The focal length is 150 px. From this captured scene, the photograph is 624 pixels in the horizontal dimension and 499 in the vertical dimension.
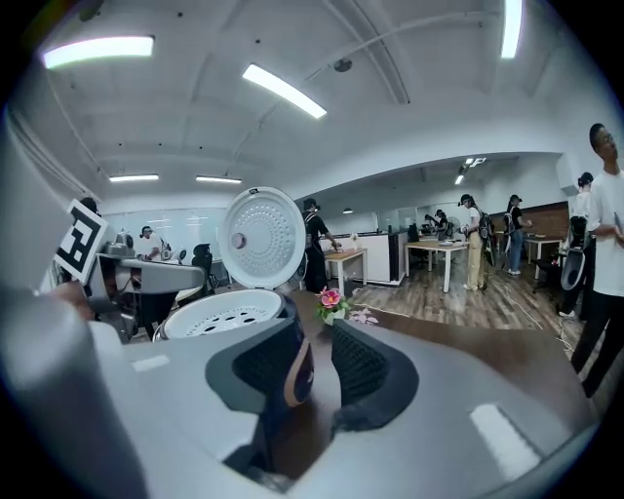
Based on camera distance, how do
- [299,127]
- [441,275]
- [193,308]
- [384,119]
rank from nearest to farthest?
[193,308] < [384,119] < [441,275] < [299,127]

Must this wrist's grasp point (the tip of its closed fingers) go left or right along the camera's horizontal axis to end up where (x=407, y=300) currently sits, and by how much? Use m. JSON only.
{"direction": "right", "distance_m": 1.358}

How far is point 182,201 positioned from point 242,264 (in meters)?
5.34

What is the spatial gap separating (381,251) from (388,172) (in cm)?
146.5

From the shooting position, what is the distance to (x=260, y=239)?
0.37 meters

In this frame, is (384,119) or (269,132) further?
(269,132)

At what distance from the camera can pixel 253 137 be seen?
3025 millimetres

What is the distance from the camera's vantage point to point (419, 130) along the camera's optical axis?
1.76 meters

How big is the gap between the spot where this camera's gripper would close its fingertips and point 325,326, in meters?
0.48

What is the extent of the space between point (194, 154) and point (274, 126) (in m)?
2.43

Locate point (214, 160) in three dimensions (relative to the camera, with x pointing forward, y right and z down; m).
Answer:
(3.549, -2.993, -2.607)

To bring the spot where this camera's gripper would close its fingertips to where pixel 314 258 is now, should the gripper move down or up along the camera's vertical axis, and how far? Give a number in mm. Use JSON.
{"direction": "down", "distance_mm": 90}

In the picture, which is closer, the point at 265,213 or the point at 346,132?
the point at 265,213

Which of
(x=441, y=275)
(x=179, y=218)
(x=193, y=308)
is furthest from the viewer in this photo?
(x=179, y=218)

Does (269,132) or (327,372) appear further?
(269,132)

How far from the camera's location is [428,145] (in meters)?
1.75

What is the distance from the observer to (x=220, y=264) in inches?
159.31

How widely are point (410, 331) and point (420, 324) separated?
0.06m

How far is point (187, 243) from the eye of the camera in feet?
12.46

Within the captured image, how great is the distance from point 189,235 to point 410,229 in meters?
6.45

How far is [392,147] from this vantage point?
2.15 meters

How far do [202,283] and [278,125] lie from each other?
3.87 m

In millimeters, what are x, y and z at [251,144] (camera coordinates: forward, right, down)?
(3264, -1686, -2711)

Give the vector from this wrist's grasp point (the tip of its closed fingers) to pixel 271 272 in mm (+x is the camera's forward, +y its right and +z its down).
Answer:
(259, -104, 11)

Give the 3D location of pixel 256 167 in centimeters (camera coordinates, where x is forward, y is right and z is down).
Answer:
(439.9, -193.8, -268.0)

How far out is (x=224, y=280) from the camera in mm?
3975

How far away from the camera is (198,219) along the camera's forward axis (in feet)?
13.25
